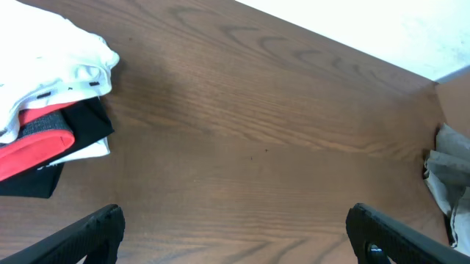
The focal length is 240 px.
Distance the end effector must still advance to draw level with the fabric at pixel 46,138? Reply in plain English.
Projected onto the approach axis, the distance from the fingertips to the fabric at pixel 46,138 comes to 13.7 centimeters.

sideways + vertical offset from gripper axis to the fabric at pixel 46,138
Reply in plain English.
To center the fabric at pixel 46,138 on the tool axis, the gripper moves 18.9 centimeters left and 3.6 centimeters down.

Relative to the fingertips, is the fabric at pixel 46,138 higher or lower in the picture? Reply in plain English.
The fabric at pixel 46,138 is higher in the picture.

